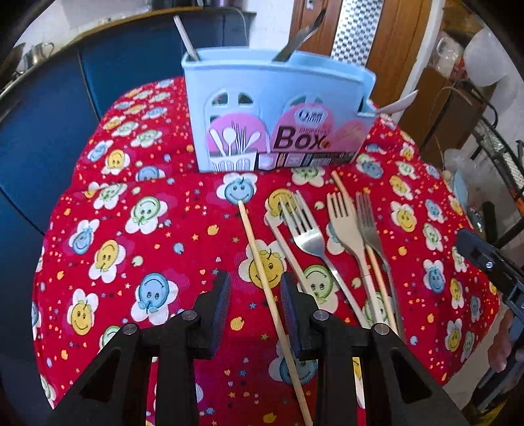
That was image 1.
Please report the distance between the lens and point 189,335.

0.07 meters

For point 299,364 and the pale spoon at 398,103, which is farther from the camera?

The pale spoon at 398,103

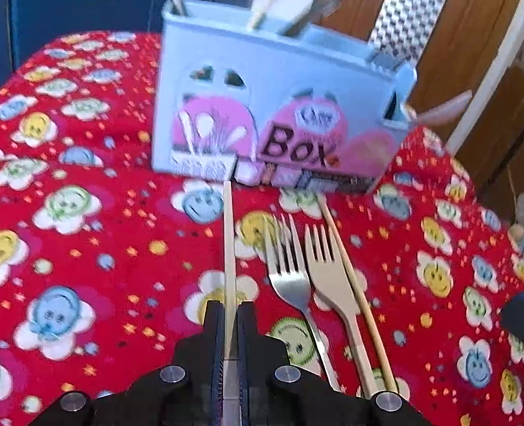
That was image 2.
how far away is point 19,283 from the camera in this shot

0.13 meters

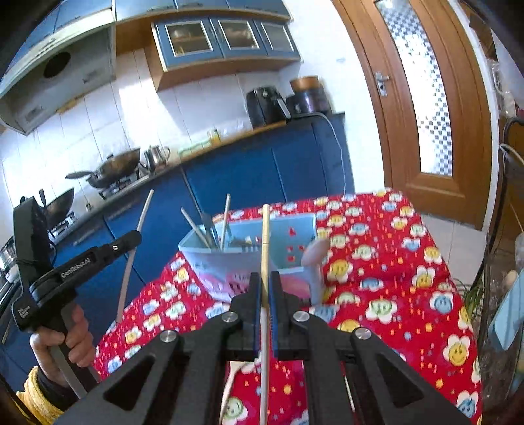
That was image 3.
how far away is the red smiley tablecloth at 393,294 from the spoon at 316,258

0.14 meters

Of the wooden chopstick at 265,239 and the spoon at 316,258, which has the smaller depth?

The wooden chopstick

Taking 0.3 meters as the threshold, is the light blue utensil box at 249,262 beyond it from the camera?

No

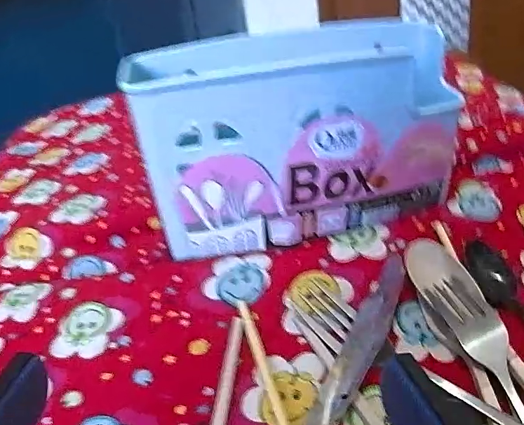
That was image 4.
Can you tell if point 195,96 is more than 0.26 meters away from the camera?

No

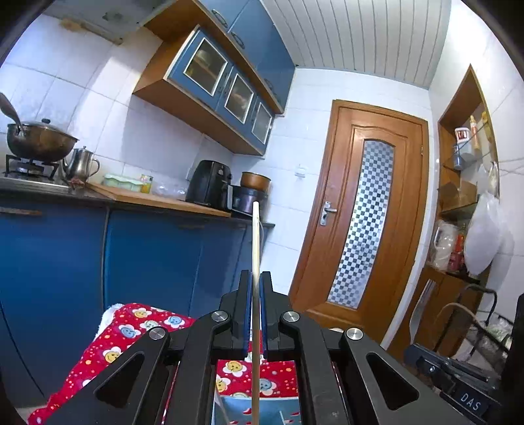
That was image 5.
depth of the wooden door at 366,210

1.32 meters

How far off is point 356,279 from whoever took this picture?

1.32 meters

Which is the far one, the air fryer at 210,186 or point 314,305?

Point 314,305

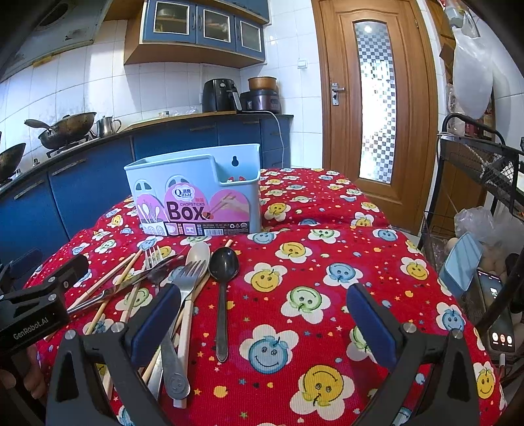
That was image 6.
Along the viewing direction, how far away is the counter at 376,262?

0.19 meters

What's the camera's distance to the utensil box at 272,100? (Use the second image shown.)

0.19 meters

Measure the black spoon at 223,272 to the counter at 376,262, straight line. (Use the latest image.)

0.16 meters

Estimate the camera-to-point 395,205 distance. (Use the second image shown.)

0.26 meters

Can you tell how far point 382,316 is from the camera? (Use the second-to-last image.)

1.20 meters

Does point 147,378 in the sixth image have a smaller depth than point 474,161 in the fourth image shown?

Yes

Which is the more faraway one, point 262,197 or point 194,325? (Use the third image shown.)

Point 262,197

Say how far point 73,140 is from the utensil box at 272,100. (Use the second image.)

0.17 meters

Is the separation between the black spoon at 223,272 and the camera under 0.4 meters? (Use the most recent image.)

Yes

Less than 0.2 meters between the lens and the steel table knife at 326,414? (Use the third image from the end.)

Yes

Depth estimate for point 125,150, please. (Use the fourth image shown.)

0.38 meters

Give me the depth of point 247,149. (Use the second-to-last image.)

1.54 meters

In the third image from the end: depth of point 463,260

0.22 meters

